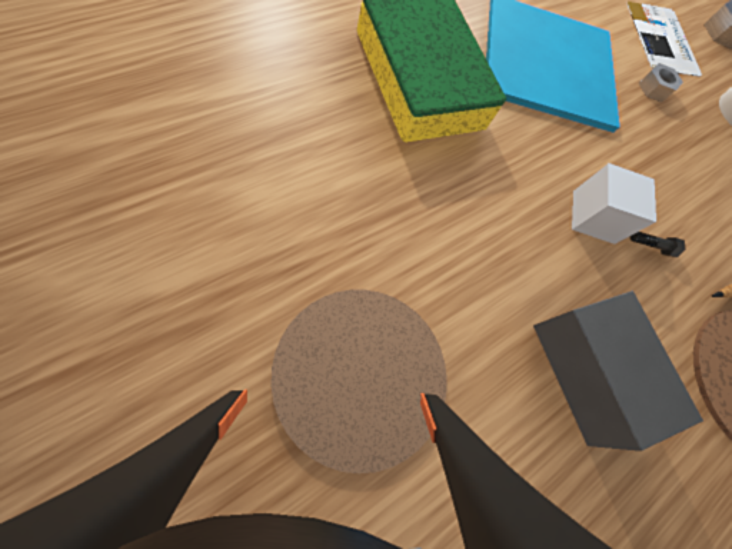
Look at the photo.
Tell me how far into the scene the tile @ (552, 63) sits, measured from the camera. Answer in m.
It's roughly 0.309 metres from the lens.

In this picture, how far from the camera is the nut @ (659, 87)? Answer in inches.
It's roughly 12.5 inches from the lens.

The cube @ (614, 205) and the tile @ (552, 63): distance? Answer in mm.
About 148 millimetres, straight-line.

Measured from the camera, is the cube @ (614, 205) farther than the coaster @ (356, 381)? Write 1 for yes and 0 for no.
1

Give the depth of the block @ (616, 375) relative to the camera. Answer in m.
It's roughly 0.190 metres from the lens.

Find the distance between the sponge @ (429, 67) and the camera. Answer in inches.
About 9.7 inches.

